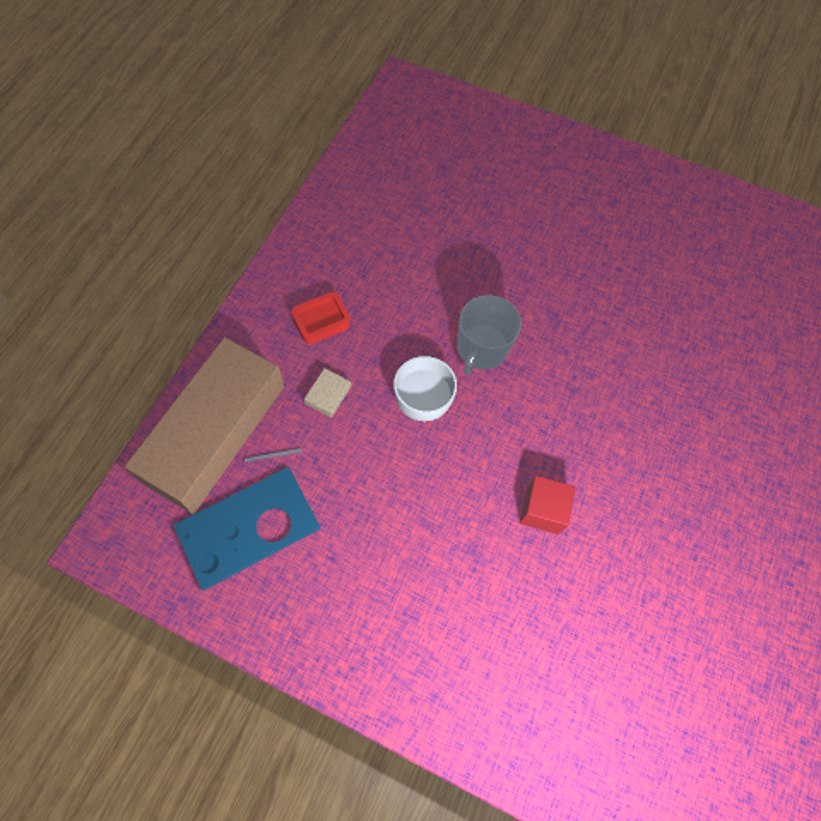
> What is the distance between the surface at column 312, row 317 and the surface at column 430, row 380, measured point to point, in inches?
8 inches
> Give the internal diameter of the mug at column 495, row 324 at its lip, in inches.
3 inches
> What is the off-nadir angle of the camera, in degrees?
23°
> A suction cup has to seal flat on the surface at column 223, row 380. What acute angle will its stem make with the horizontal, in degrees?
90°
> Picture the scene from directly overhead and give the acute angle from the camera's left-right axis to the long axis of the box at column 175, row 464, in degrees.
61°
